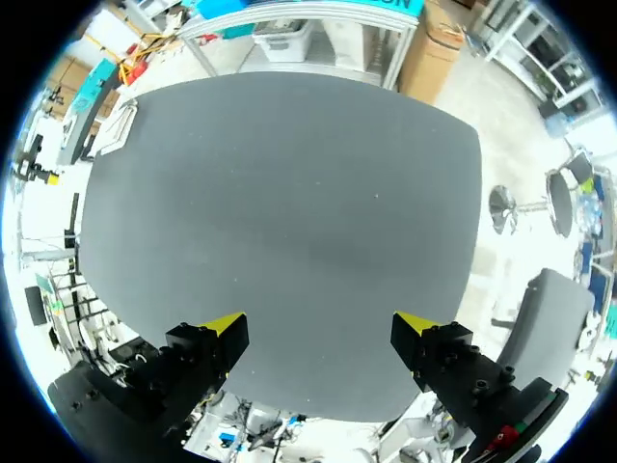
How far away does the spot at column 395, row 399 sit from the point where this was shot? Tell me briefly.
30.8 cm or so.
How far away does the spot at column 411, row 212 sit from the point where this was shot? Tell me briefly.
30.9 cm or so.
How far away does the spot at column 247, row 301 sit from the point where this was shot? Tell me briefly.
32.0 cm or so.
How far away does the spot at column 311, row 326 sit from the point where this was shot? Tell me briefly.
31.6 cm or so.
